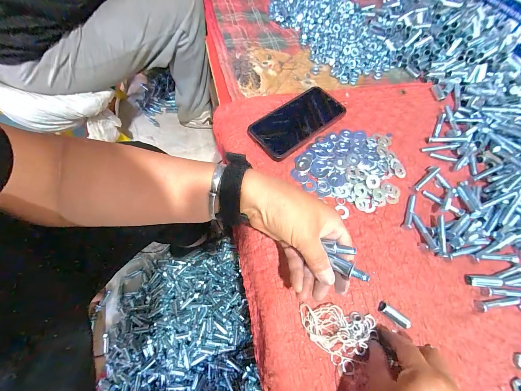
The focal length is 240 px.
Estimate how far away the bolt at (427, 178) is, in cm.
36.6
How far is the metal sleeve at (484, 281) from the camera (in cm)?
30.1
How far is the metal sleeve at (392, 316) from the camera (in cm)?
28.5
